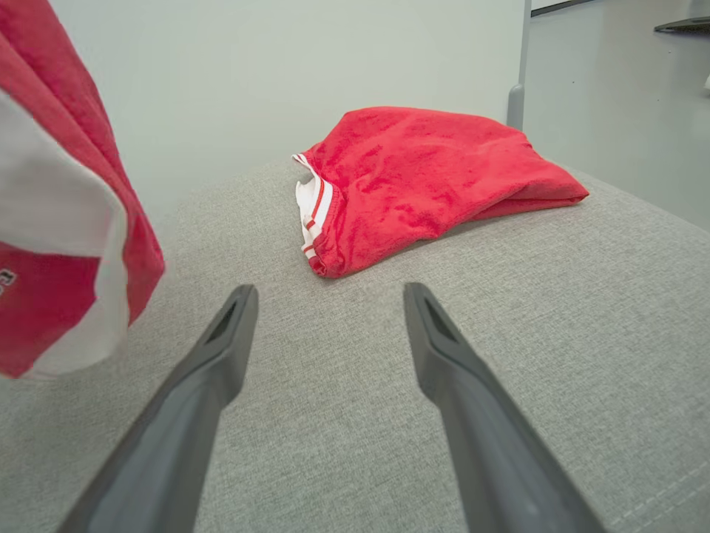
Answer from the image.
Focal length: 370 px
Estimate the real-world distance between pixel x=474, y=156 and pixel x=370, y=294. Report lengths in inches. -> 6.4 inches
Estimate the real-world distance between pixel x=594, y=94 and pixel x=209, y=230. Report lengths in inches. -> 69.2 inches
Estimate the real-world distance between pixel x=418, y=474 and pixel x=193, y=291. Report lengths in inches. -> 7.9 inches
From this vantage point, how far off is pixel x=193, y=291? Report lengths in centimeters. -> 27.4 centimeters
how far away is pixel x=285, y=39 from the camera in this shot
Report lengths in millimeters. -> 669 millimeters
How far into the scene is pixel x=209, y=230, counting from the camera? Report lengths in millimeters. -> 343 millimeters
